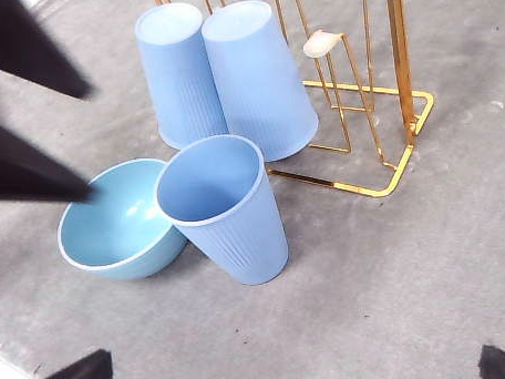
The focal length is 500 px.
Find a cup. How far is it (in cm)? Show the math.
Pixel: (214, 191)
Opposite edges: (198, 141), (239, 281)
Span in pixels = √((239 - 198)² + (281 - 141)²) = 146 px
True span ≈ 11.6 cm
Distance = focal length × true span / span in pixels = 500 × 11.6 / 146 = 39.7 cm
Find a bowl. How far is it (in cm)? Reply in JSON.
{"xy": [115, 235], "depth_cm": 47.6}
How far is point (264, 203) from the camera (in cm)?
34.7
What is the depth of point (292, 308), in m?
0.395
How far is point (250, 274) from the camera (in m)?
0.398
